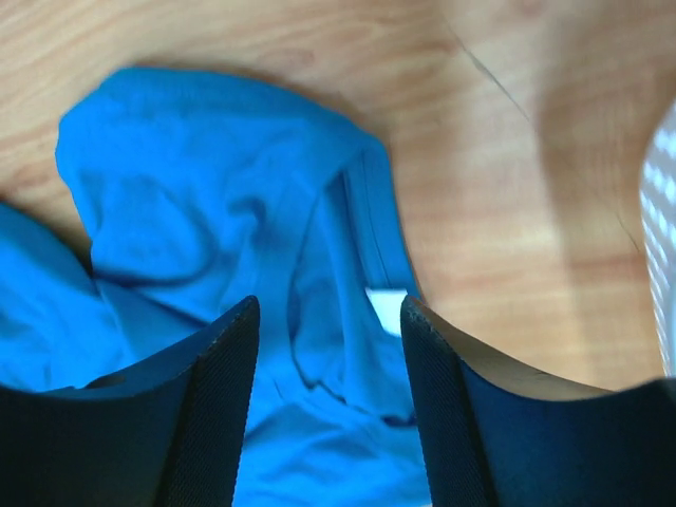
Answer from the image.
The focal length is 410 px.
Looking from the camera, how much further away is the surface at x=86, y=247 than the surface at x=556, y=322? 3.4 centimetres.
Distance from camera to the surface at x=171, y=118: does it exceed 10 centimetres? Yes.
Need the closer of the surface at x=391, y=20 and the surface at x=270, y=304 to the camera. The surface at x=391, y=20.
The surface at x=101, y=31 nearer to the lens than the surface at x=63, y=427? No.
Work out how far the surface at x=86, y=247 is from the surface at x=101, y=31. 11.8 centimetres.
